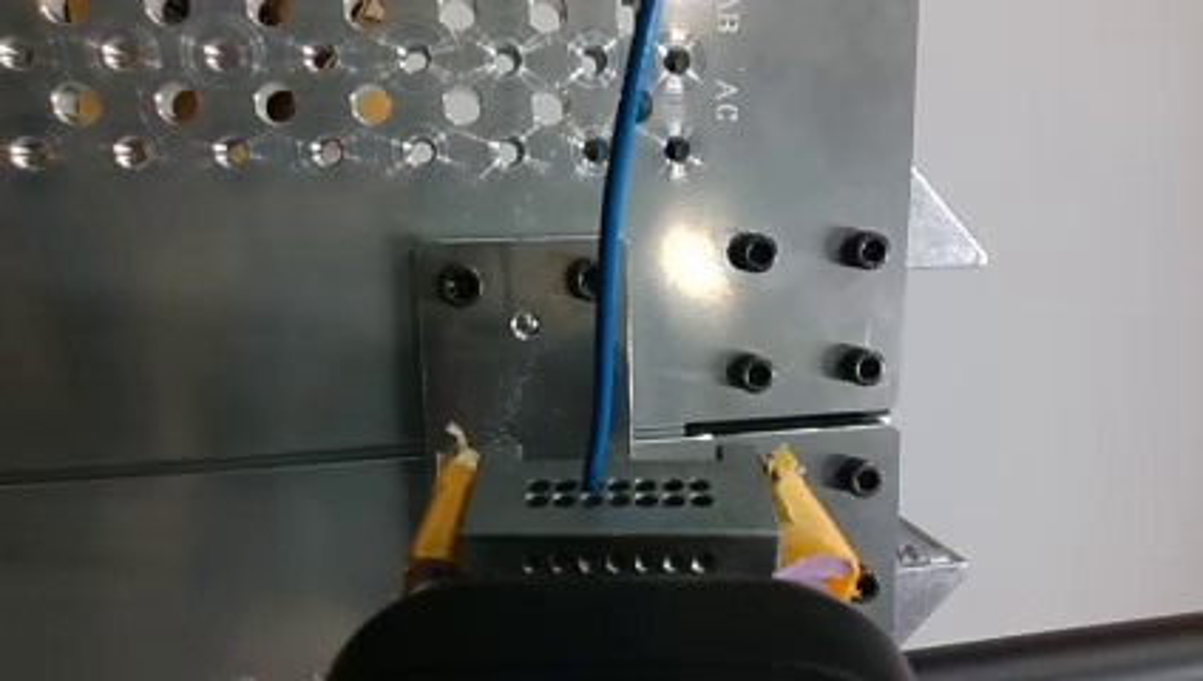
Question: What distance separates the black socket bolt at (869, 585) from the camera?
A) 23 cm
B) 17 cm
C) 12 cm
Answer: A

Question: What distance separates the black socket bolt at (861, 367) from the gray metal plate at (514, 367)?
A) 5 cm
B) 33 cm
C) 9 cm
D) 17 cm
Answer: C

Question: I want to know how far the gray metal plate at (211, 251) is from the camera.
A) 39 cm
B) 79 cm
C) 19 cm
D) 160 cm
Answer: C

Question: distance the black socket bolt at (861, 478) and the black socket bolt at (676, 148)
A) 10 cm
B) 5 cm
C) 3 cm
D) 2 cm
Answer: A

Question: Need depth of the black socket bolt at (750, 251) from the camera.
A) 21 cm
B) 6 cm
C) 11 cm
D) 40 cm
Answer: A

